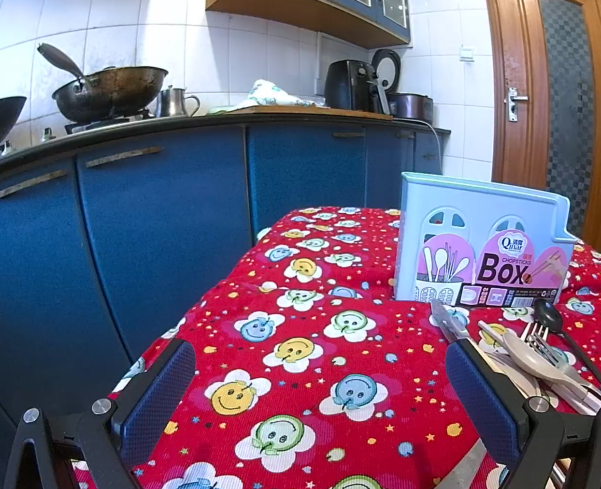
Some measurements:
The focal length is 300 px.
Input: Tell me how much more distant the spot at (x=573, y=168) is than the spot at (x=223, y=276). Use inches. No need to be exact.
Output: around 9 inches
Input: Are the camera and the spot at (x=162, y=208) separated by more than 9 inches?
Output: yes
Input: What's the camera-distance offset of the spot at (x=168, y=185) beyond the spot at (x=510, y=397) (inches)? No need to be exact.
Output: around 19 inches
